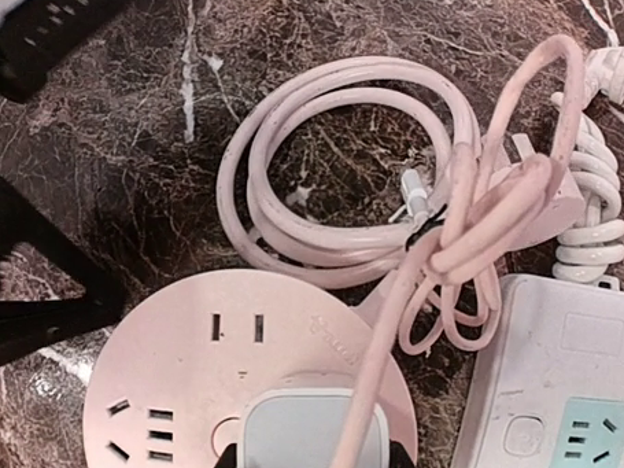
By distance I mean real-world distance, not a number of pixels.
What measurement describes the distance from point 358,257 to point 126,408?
102 mm

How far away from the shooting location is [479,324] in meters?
0.176

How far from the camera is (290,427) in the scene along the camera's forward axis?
0.079m

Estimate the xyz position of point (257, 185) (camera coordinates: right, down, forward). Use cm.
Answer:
(-2.3, -2.0, 19.2)

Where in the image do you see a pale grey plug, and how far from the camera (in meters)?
[310, 449], 0.078 meters

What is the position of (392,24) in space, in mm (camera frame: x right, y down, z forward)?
(40, -102, 211)

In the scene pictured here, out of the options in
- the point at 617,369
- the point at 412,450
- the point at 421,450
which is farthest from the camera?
the point at 421,450

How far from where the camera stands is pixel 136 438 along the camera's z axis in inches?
4.79

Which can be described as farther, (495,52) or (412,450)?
(495,52)

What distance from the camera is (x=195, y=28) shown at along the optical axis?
8.57 inches

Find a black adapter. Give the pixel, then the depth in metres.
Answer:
(56, 24), 0.115 metres

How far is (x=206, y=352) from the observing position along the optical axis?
0.126 meters

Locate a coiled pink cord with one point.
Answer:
(339, 181)

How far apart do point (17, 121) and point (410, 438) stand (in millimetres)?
244

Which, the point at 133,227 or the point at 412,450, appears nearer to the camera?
the point at 412,450

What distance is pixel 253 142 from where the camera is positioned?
0.658 ft

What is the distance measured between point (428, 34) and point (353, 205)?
0.305 feet

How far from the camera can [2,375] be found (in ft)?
0.657

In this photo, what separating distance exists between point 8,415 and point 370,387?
21.4 centimetres

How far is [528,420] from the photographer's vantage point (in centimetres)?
15.5
